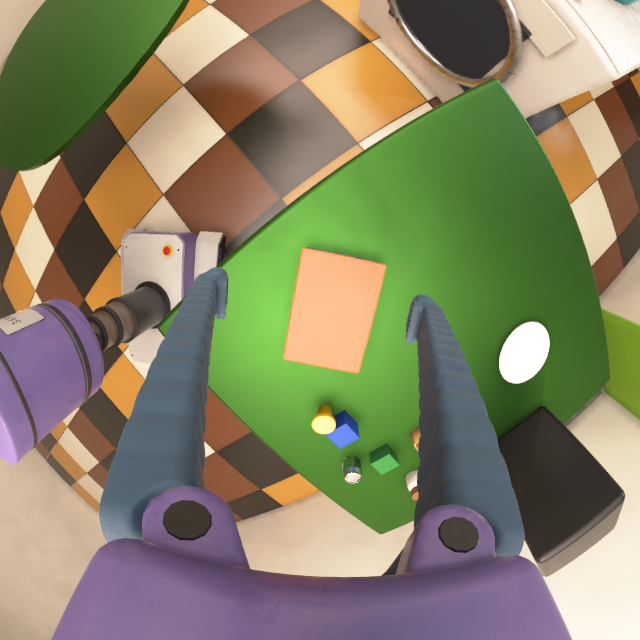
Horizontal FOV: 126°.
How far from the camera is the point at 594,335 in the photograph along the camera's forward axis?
52.0 centimetres

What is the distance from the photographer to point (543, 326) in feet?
1.66

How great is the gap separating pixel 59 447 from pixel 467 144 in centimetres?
333.8

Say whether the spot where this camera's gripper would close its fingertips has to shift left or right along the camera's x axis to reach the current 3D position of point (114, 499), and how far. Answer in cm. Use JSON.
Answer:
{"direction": "left", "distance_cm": 4.2}

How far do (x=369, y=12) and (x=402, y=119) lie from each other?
1.835 ft

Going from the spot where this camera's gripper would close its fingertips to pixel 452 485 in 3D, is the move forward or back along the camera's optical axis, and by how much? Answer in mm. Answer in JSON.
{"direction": "back", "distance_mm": 240}

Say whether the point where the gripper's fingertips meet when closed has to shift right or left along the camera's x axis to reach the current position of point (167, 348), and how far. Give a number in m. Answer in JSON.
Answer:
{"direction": "left", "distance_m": 0.065}

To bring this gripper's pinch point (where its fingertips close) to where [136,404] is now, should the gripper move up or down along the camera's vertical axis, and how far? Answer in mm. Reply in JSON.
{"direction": "down", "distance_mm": 46}

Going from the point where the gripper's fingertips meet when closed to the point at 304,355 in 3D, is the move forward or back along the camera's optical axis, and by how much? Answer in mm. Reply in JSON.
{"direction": "forward", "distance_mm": 206}

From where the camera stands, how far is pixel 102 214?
44.89 inches

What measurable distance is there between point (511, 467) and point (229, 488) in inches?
68.56

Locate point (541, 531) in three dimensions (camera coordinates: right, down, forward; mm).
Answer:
(423, 404, 331)

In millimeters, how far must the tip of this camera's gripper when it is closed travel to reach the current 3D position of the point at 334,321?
189

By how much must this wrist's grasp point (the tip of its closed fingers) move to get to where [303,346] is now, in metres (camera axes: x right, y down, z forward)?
(-0.028, 0.066, 0.201)

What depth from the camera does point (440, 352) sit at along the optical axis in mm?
156

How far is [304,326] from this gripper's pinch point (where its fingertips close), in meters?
0.19

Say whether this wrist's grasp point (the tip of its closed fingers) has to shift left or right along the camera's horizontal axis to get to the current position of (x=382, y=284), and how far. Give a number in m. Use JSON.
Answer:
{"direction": "right", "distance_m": 0.112}

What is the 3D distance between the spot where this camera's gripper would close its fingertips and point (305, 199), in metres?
0.25

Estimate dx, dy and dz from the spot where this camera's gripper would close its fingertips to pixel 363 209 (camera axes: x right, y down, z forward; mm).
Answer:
(75, -169, 165)

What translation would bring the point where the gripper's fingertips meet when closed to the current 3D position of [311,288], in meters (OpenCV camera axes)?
(-0.013, -0.032, 0.170)
